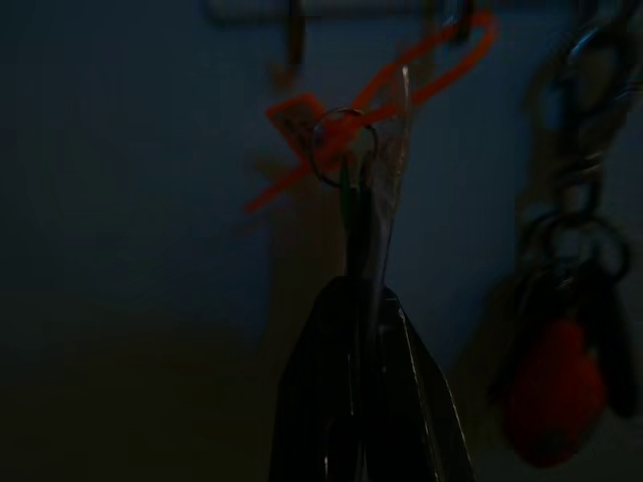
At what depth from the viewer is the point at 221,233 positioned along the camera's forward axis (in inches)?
4.49

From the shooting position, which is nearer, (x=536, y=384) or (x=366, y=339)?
(x=366, y=339)

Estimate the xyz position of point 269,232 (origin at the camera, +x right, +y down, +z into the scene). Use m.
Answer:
(-0.015, -0.003, 0.114)

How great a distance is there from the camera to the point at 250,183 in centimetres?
11.1

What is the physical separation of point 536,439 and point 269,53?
5.04 inches

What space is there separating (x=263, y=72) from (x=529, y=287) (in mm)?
97

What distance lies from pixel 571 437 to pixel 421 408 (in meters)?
0.076

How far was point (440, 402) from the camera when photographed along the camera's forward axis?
6.9cm

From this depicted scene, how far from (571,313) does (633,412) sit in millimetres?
44

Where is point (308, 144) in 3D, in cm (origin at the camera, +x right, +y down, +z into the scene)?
(-0.3, -2.6, 10.8)

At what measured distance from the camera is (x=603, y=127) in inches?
4.17

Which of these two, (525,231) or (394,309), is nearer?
(394,309)

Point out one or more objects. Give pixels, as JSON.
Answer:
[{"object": "keys", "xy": [365, 217]}]

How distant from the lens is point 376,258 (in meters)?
0.086

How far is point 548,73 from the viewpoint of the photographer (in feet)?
0.343

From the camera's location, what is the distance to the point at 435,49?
0.337ft

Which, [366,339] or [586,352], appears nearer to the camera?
[366,339]

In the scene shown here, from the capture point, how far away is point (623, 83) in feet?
0.339
